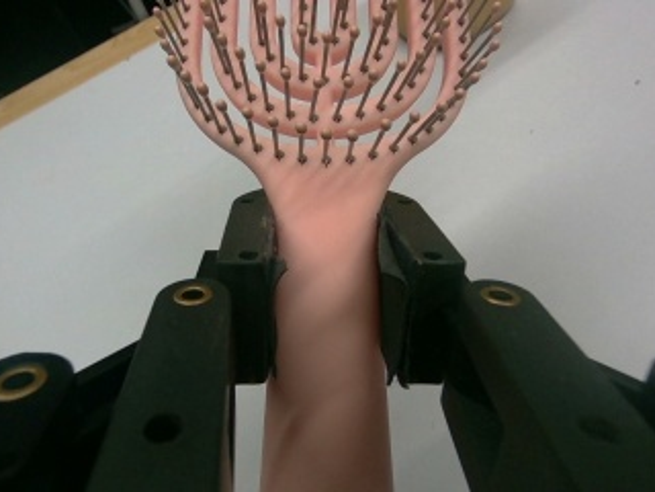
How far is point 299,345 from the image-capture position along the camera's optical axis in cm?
8.2

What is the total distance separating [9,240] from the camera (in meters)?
0.26

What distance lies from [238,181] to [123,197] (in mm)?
74

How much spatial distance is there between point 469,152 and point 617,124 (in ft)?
0.23

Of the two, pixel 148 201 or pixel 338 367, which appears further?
pixel 148 201

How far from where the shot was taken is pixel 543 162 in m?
0.22

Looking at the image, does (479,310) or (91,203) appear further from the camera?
(91,203)

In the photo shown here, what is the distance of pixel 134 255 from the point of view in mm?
234

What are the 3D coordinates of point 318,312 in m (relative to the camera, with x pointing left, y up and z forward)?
(0.002, -0.012, 0.082)

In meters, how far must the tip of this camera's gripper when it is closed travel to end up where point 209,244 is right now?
0.13

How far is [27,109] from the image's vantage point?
1.252 ft

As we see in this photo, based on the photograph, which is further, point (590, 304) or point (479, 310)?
point (590, 304)

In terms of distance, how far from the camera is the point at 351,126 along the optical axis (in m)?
0.08

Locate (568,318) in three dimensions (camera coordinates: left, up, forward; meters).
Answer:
(-0.092, -0.028, 0.177)

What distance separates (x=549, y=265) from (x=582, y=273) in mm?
12

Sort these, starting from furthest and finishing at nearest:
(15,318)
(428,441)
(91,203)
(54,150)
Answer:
1. (54,150)
2. (91,203)
3. (15,318)
4. (428,441)

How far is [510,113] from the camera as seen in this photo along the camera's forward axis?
0.24 meters

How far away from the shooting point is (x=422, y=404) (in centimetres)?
16.7

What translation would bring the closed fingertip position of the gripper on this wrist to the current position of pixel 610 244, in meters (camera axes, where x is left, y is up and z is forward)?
(-0.115, 0.002, 0.080)

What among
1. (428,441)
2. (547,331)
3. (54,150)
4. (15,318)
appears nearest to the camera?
(547,331)

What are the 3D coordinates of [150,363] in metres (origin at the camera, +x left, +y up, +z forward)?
(0.023, -0.015, 0.056)

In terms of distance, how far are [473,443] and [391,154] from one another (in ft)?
0.17

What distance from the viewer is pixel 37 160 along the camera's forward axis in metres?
0.30

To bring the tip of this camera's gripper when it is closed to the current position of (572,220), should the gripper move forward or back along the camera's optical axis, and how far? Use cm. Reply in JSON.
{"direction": "forward", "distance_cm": 9.0}

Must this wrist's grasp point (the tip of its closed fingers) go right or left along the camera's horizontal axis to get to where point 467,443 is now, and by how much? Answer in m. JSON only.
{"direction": "right", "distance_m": 0.020}

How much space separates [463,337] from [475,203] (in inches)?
6.21

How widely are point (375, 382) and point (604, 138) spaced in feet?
0.67
